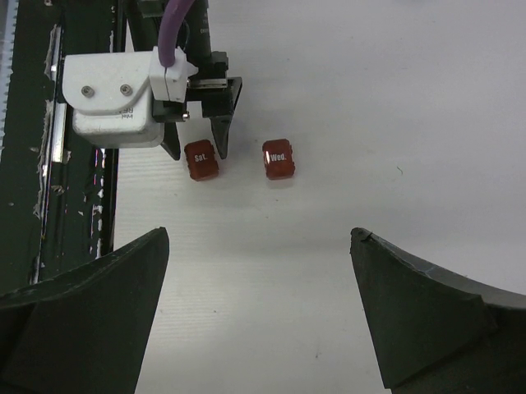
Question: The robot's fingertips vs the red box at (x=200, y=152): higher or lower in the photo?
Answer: Lower.

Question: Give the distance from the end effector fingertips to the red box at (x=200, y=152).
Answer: 196 millimeters.

